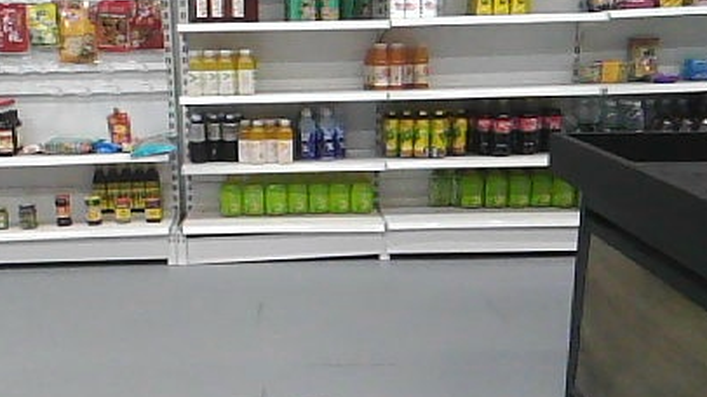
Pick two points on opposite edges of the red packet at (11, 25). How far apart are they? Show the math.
Physical size ≈ 20.9 cm
Endpoints: (11, 4), (11, 53)
Size in pixels = 53 − 4 = 49 px
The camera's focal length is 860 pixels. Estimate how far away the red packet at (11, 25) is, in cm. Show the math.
Depth = focal length × physical size / size in pixels = 860 × 20.9 / 49 = 366.8 cm
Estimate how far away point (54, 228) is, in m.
3.776
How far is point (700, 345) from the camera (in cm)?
151.0
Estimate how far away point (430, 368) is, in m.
2.598
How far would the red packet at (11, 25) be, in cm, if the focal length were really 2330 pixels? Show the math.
Depth = focal length × physical size / size in pixels = 2330 × 20.9 / 49 = 993.8 cm
